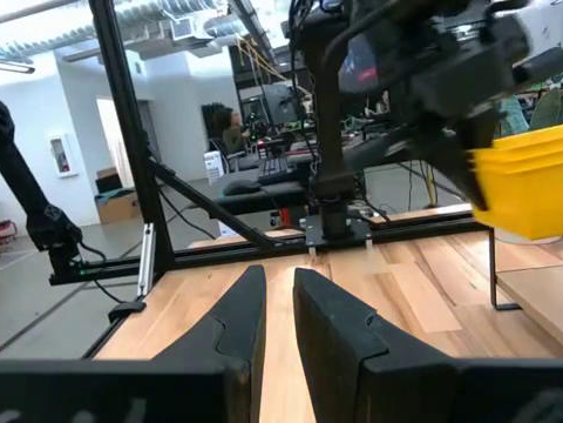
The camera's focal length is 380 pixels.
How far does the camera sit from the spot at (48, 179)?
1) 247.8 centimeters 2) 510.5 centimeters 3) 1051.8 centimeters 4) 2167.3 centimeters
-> 2) 510.5 centimeters
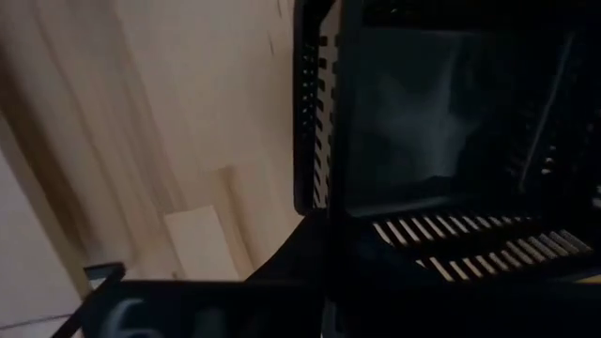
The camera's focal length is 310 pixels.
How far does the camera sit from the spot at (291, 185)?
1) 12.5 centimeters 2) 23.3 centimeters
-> 2) 23.3 centimeters
